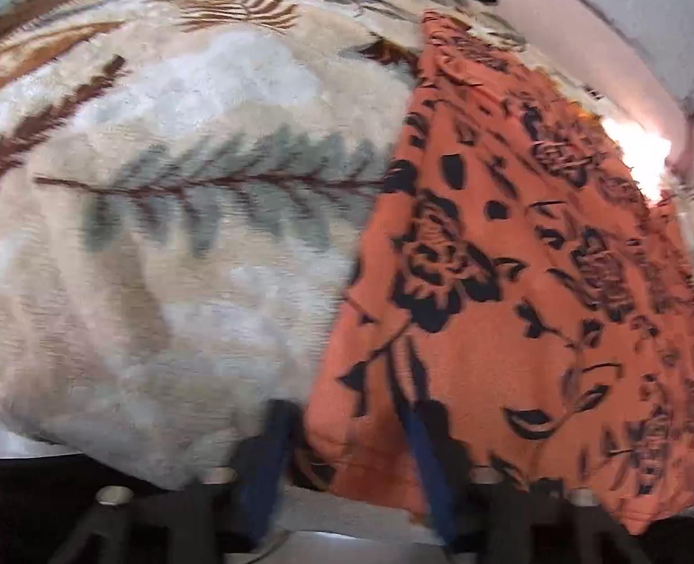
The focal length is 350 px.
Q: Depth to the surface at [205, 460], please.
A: ~10.2cm.
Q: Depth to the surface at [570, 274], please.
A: ~17.5cm.
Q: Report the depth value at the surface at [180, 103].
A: ~14.5cm.
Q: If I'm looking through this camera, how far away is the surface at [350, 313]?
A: ~12.0cm.
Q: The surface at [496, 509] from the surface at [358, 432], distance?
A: ~6.0cm.
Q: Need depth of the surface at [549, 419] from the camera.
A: ~13.5cm.
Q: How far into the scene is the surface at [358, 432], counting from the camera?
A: ~10.9cm.
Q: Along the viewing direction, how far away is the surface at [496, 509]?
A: ~5.6cm.
